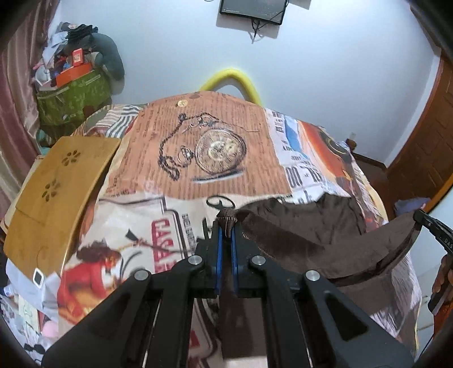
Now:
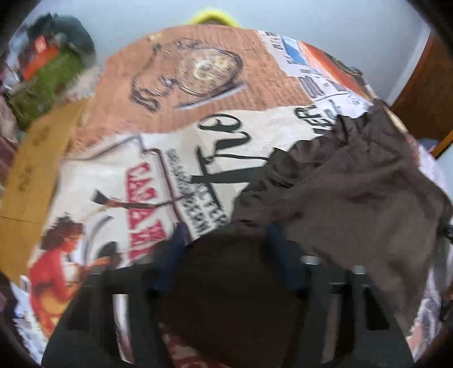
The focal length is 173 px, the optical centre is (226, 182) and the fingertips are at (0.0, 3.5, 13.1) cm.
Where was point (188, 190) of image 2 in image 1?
[195, 247]
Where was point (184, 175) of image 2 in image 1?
[193, 235]
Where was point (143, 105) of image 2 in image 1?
[167, 172]
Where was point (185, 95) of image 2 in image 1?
[200, 170]
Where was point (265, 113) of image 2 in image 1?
[253, 199]
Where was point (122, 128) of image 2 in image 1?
[150, 187]
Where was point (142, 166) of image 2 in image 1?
[163, 221]
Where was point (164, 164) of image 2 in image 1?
[180, 224]
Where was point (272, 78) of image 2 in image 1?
[266, 167]
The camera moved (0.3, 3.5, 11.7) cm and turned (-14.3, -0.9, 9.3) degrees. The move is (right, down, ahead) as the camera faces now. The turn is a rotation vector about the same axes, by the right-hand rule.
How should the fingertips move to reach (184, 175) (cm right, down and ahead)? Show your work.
In image 1: (193, 235)
Lens distortion: too large to triangulate
Depth by eye ≈ 18.8 cm
Right of the camera = (x - centre x) × depth / focal length = (184 - 226) × 18.8 / 173 = -4.6 cm
Down from the camera = (y - centre y) × depth / focal length = (175 - 182) × 18.8 / 173 = -0.8 cm
Offset = (right, down, depth) - fingertips = (-4.6, -0.8, 18.8) - (0.0, 3.5, 13.1) = (-4.6, -4.3, 5.7) cm
Would closing now pinch that exact spot? no
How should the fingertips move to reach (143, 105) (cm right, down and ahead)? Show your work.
In image 1: (167, 172)
Lens distortion: too large to triangulate
Depth by eye ≈ 24.2 cm
Right of the camera ≈ -13.8 cm
Down from the camera ≈ -12.7 cm
Offset = (right, down, depth) - fingertips = (-13.8, -12.7, 24.2) - (0.0, 3.5, 13.1) = (-13.8, -16.2, 11.1) cm
Would closing now pinch that exact spot? no
